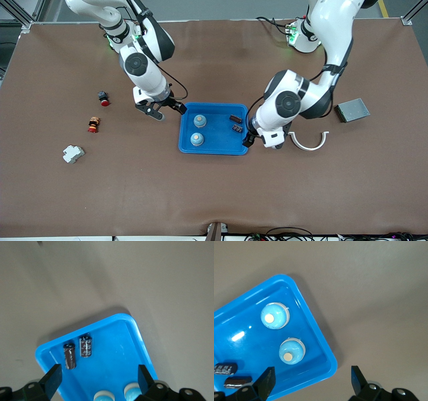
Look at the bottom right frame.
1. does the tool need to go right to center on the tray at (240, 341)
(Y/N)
N
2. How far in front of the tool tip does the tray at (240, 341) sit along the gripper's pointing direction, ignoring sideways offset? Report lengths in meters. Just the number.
0.179
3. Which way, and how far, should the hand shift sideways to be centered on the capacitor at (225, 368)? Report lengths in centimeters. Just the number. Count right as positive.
-23.6
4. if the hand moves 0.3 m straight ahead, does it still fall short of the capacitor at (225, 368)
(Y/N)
N
